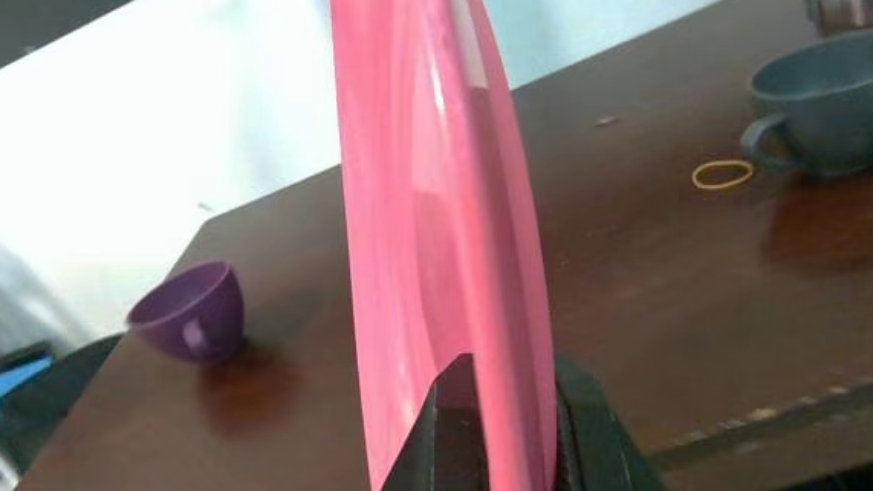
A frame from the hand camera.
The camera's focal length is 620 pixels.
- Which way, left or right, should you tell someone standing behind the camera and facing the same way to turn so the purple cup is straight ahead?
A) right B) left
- B) left
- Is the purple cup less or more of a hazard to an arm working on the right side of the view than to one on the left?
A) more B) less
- B) less
